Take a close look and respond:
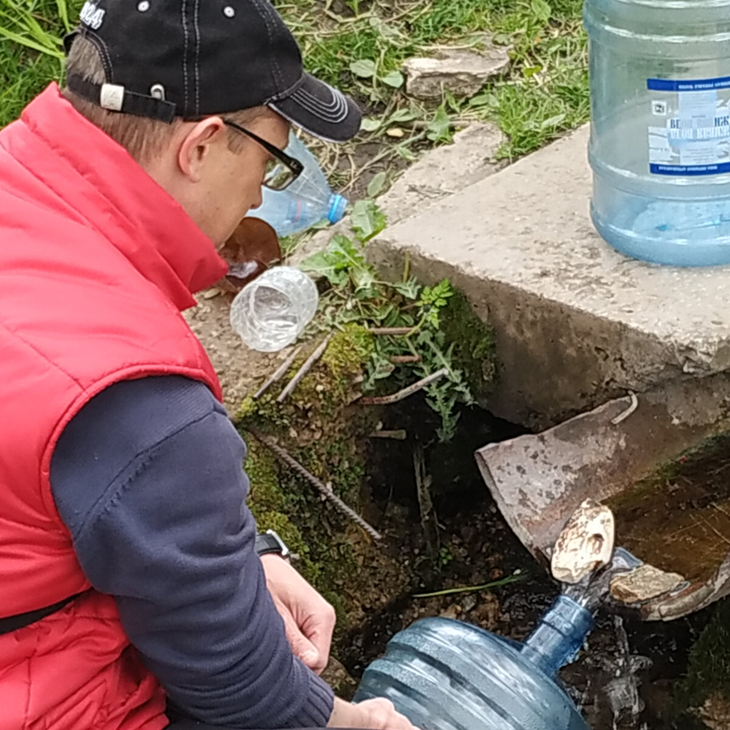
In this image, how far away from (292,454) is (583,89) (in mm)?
1751

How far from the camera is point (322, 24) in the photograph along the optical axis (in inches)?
161

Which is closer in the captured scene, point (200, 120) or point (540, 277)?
point (200, 120)

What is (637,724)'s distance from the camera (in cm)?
277

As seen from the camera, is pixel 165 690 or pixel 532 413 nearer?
pixel 165 690

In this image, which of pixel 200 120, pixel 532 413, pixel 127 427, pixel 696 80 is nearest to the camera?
pixel 127 427

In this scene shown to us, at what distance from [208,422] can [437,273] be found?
147 centimetres

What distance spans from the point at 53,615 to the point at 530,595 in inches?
70.4

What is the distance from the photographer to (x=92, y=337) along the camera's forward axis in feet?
4.20

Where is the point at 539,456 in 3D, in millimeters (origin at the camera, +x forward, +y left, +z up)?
(2574, -411, -215)

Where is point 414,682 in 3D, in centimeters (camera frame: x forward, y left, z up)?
(232, -11, -67)

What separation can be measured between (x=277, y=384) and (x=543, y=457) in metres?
0.65

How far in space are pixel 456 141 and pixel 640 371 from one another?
1313 millimetres

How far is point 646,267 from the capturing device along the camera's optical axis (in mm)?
2602

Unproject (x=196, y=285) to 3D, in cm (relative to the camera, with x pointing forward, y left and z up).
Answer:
(169, 26, 12)

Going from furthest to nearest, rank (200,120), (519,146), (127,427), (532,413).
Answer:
1. (519,146)
2. (532,413)
3. (200,120)
4. (127,427)

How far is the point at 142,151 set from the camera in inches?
59.1

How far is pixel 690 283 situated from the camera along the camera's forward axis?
8.27 feet

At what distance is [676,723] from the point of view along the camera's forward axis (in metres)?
2.73

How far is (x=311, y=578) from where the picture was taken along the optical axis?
2576 millimetres

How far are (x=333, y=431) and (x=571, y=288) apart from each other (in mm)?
658

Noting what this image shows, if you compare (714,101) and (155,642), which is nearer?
(155,642)

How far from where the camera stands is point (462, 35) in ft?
13.2
